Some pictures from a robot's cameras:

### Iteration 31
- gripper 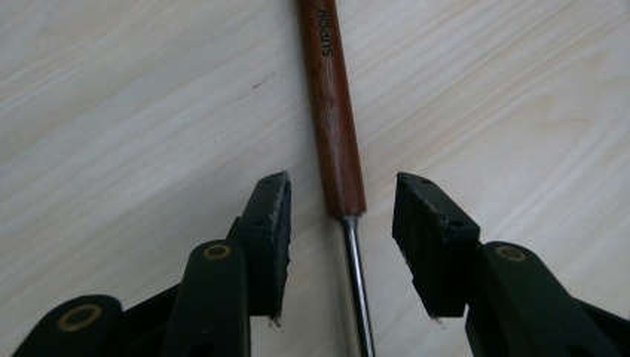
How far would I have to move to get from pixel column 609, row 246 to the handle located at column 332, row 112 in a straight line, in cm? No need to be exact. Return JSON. {"value_cm": 15}

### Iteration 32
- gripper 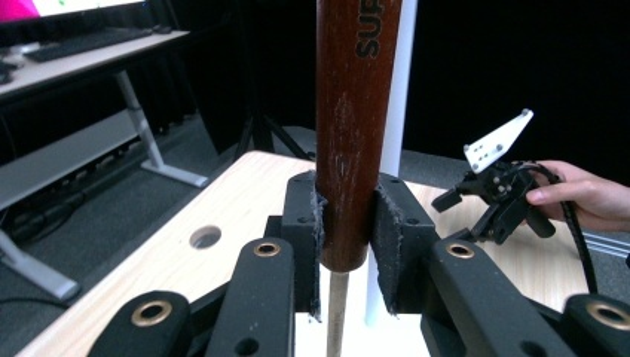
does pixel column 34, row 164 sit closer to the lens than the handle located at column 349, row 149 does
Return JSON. {"value": false}
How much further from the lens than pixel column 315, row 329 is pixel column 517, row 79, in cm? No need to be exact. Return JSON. {"value_cm": 84}
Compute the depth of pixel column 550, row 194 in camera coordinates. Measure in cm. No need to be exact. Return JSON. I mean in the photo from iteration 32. {"value_cm": 37}
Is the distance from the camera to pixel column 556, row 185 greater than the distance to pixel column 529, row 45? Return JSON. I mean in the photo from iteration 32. {"value": false}
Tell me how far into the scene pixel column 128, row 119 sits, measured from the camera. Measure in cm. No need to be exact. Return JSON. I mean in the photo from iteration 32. {"value_cm": 182}
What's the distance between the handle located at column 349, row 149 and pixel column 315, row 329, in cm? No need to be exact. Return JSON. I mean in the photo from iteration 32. {"value_cm": 35}
